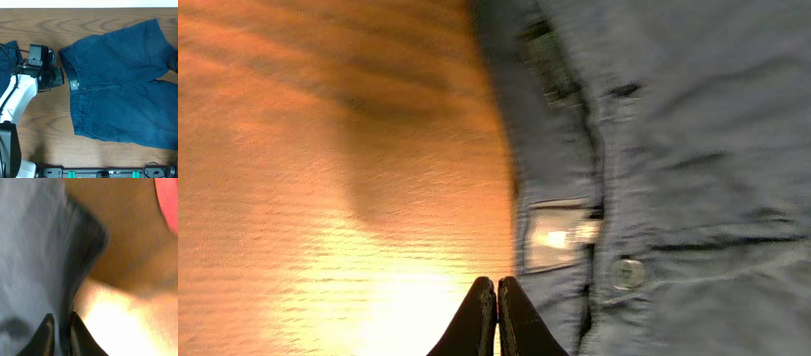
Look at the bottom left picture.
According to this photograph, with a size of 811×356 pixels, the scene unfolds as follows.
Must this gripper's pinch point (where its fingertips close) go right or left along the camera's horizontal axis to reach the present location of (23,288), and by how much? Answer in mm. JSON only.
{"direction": "left", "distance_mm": 43}

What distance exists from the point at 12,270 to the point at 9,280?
0.033 feet

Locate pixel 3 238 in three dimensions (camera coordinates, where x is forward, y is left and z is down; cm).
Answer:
(14.0, 8.0, -2.7)

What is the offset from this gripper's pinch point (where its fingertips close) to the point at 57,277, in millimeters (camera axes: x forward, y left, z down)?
(43, 10, -26)

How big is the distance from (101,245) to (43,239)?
0.05 m

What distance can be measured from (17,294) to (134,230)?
4.54 inches

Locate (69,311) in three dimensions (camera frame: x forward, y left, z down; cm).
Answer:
(13.7, 1.7, 3.8)

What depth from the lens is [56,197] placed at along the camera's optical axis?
0.425ft

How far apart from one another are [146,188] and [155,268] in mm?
57

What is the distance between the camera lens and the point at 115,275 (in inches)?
5.08

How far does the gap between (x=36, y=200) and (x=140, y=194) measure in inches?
3.22

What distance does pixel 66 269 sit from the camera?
13.5cm

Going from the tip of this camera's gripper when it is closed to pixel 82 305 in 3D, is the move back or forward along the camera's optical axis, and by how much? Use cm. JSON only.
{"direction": "forward", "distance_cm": 4.2}

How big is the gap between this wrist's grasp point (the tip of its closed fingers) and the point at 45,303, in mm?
52

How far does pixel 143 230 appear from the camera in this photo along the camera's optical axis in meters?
0.12

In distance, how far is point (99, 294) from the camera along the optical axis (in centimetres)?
13.2

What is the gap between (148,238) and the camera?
123 mm

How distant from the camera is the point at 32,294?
14.2 centimetres

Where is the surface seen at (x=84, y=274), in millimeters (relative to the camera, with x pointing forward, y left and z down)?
(133, 4, 6)

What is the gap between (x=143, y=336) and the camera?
130 mm

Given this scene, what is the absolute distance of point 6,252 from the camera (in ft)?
0.46

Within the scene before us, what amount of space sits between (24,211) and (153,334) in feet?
0.47
